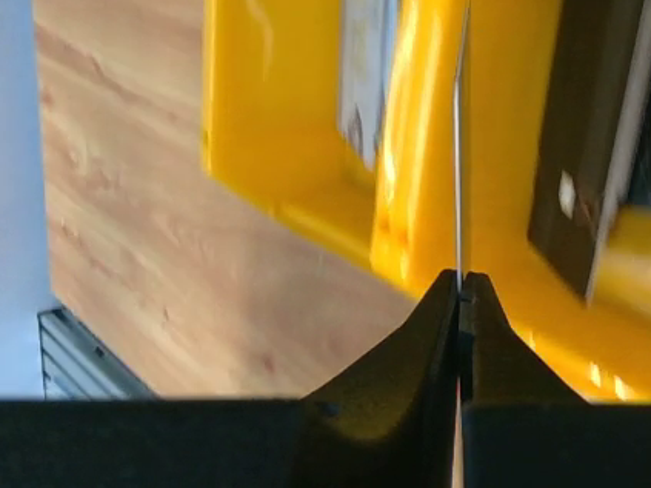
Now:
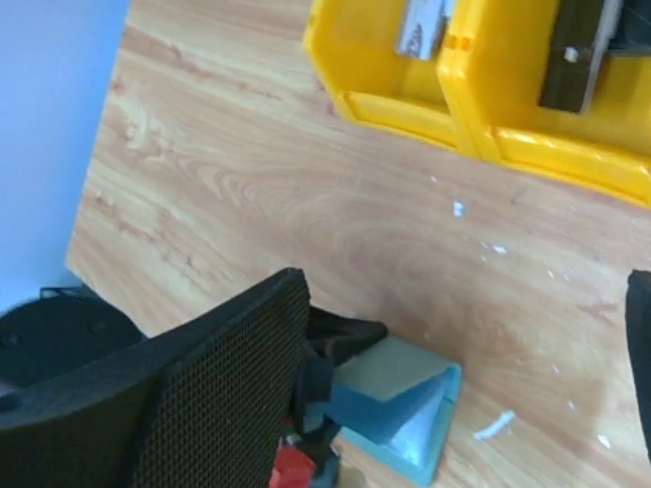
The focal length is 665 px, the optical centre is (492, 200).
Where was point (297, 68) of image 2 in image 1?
hidden
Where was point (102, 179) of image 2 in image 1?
[60, 206]
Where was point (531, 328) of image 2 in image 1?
hidden
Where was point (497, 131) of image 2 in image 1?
hidden
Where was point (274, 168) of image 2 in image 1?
[227, 225]
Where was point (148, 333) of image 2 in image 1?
[145, 380]
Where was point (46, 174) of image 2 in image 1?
[2, 203]
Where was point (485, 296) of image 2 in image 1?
hidden
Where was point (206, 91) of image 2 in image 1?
[137, 118]
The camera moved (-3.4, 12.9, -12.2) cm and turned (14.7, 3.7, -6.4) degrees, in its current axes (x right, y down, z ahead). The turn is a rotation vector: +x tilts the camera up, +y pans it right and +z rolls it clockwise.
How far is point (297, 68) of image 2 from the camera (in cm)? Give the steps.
In image 1: hidden, so can't triangulate
Depth by eye ≈ 52.5 cm
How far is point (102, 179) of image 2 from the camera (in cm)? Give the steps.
In image 1: (60, 206)
Lens distortion: small
Without the rotation = (60, 206) rotated by (-14.7, -3.7, 6.4) degrees = (-25, 329)
Disparity in y = 329 − 179 = 150 px
Pixels from centre = 329 − 200 = 129 px
Depth = (focal length × move down − pixels from centre × move ahead) / disparity = (665 × 12.9 − 129 × (-12.2)) / 150 = (8578.5 − (-1573.8)) / 150 = 10152.3 / 150 = 67.7 cm
